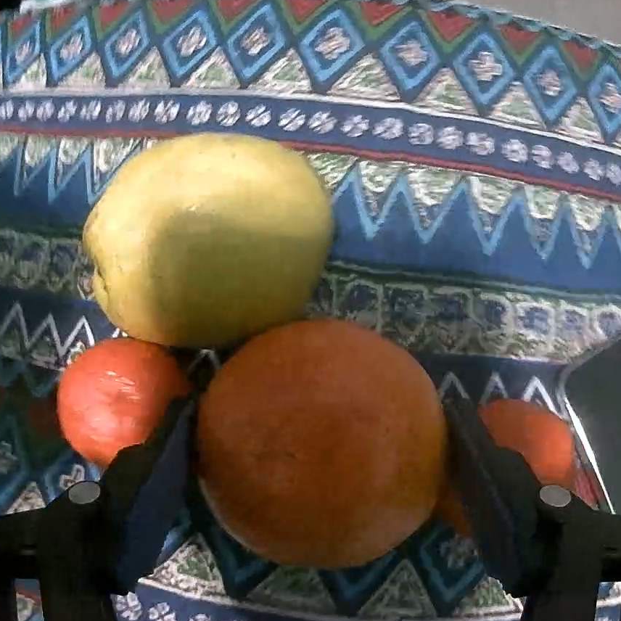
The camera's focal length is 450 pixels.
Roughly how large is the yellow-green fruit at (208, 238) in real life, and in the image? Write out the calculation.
Actual span ~ 6.2 cm
Edge pixels: (208, 134), (208, 346)
Span in the image = 346 - 134 = 212 px
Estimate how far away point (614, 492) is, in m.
0.131
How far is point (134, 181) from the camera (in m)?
0.117
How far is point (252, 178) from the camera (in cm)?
11.7
